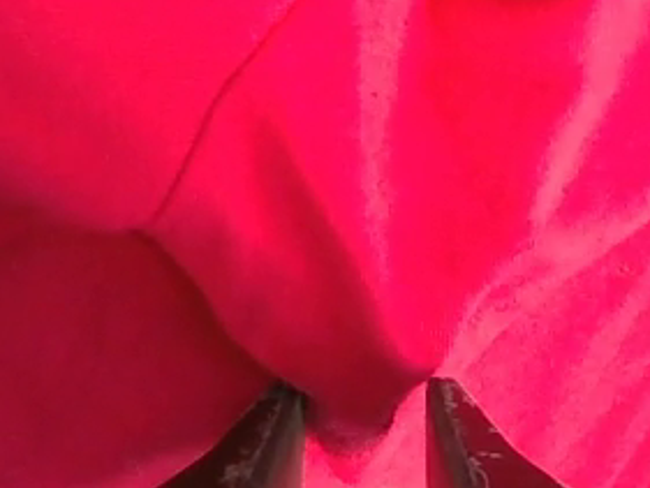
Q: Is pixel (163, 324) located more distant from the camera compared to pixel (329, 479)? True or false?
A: false
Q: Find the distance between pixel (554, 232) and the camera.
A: 0.142 meters
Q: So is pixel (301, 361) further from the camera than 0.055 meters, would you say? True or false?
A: true
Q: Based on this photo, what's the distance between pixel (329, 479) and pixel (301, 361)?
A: 0.038 meters
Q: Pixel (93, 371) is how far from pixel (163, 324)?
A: 0.011 meters
